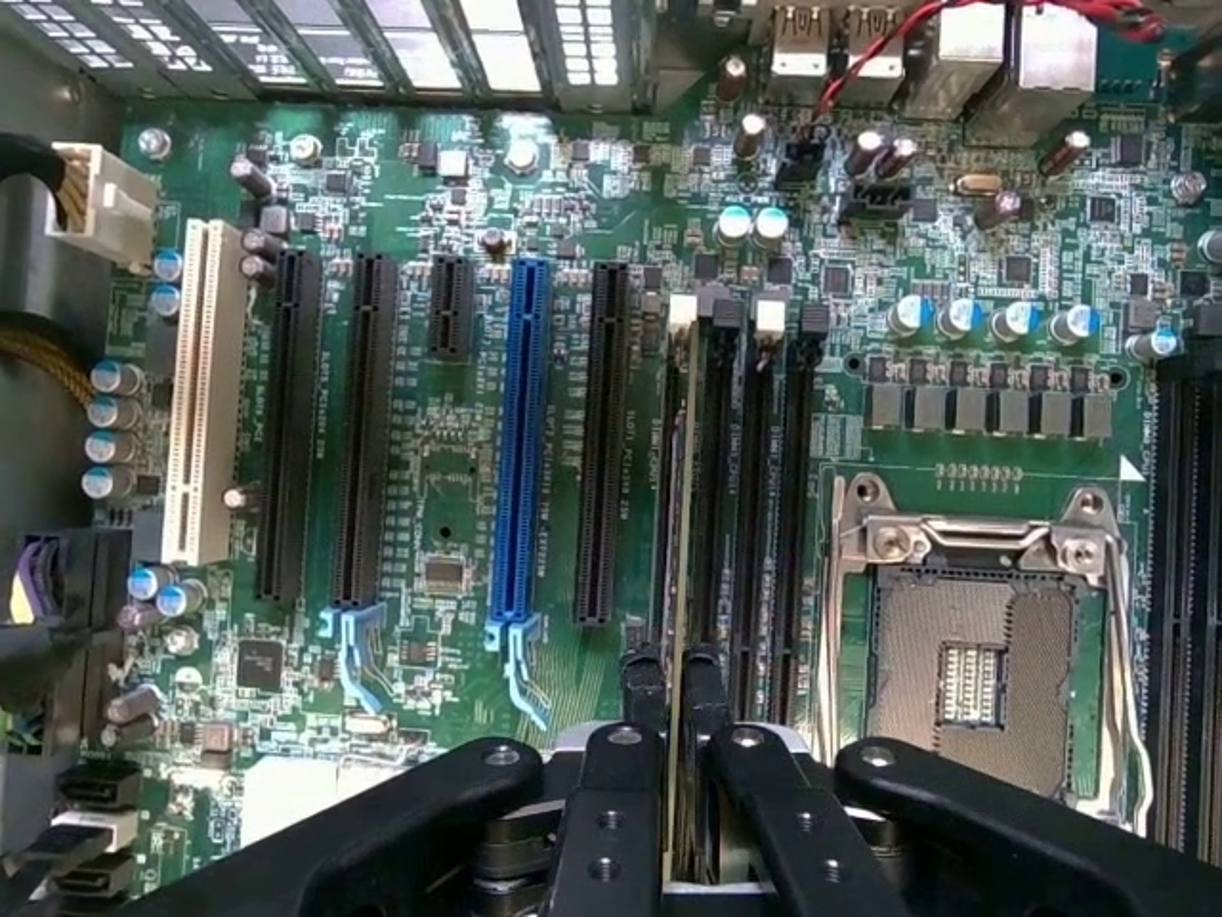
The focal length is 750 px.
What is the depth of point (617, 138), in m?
0.20
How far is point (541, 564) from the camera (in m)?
0.19
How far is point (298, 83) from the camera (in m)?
0.19
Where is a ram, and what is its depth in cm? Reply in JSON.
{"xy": [678, 554], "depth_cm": 18.3}
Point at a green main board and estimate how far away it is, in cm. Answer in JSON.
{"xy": [428, 495], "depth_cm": 19.7}
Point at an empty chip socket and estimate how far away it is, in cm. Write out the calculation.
Position in the image: (974, 669)
Endpoints: (820, 632), (1130, 651)
Size in the image = sqrt((1130 - 820)^2 + (651 - 632)^2) = 311 px
True size: about 7.6 cm
Depth = focal length * true size / size in the image = 750 * 7.6 / 311 = 18.3 cm
